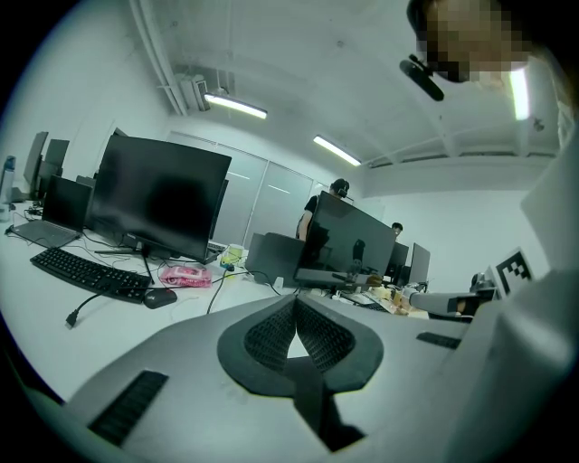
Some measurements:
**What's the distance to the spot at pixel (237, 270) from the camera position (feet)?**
~2.0 ft.

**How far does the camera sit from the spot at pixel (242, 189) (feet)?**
~8.8 ft.

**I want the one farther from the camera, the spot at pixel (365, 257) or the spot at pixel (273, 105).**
The spot at pixel (273, 105).

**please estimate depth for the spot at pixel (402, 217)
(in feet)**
~8.3 ft.

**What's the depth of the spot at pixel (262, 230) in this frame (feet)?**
~9.6 ft.

